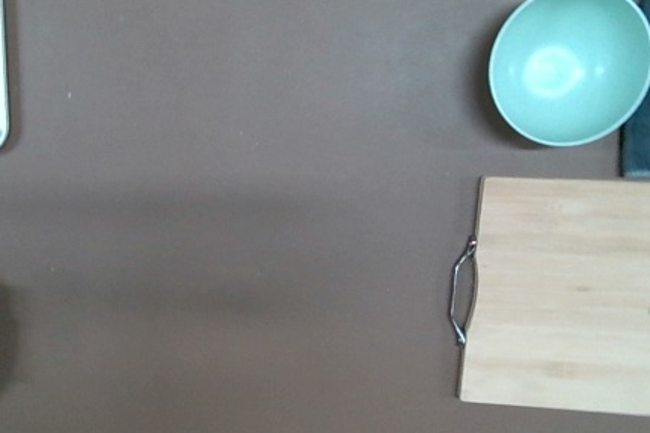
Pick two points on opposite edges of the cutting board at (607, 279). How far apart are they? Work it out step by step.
Physical size ≈ 23.5 cm
Edge pixels: (597, 410), (615, 182)
Size in the image = √((615 - 597)² + (410 - 182)²) = 229 px
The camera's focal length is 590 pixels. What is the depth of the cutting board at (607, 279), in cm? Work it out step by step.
Depth = focal length × physical size / size in the image = 590 × 23.5 / 229 = 60.5 cm
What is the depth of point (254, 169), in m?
0.60
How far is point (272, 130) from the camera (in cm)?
58.5
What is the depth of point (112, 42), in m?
0.58
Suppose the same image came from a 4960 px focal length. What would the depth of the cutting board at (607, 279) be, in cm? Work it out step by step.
Depth = focal length × physical size / size in the image = 4960 × 23.5 / 229 = 509.0 cm
